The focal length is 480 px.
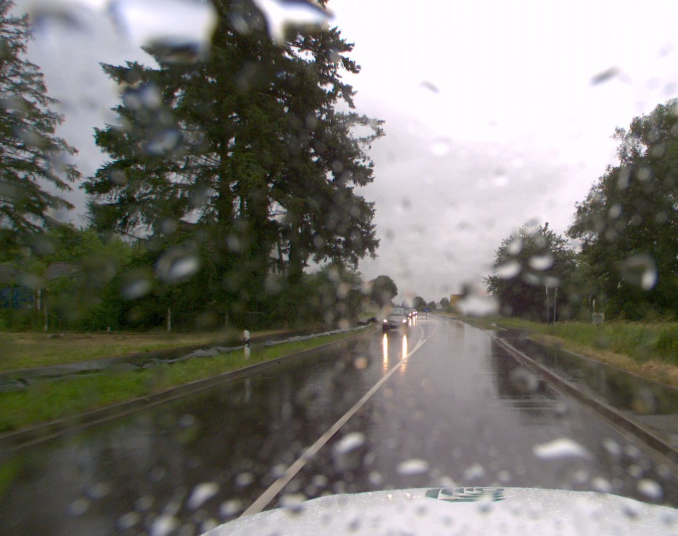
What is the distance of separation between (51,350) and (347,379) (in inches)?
570

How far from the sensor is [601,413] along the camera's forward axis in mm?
6158

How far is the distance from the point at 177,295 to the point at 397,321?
1395 centimetres

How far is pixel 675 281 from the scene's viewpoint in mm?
30072

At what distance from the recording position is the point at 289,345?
1788 cm

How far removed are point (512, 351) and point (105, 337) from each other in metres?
19.5

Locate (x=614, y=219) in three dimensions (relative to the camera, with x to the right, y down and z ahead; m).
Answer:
(20.46, -3.69, 32.49)

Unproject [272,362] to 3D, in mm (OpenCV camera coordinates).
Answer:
(-1702, 2699, 14579)

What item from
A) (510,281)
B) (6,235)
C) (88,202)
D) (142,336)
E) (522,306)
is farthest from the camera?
(522,306)

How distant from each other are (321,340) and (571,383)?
13.7 m

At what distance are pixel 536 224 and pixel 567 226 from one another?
26.1 metres

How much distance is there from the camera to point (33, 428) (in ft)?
23.1

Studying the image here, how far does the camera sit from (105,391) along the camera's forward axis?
28.0ft

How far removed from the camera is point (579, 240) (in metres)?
38.0

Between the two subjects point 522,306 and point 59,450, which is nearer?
point 59,450

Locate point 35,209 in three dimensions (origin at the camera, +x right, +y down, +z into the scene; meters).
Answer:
(-20.71, -3.91, 41.58)

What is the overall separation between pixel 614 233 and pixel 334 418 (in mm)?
36329

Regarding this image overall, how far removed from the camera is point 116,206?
28561 millimetres

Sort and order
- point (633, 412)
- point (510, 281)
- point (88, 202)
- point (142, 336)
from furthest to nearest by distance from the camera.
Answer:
point (510, 281), point (88, 202), point (142, 336), point (633, 412)

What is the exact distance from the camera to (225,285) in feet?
93.6

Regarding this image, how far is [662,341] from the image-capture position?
11011 mm

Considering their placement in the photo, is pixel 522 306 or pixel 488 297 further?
pixel 522 306

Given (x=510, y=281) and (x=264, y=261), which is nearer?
(x=264, y=261)
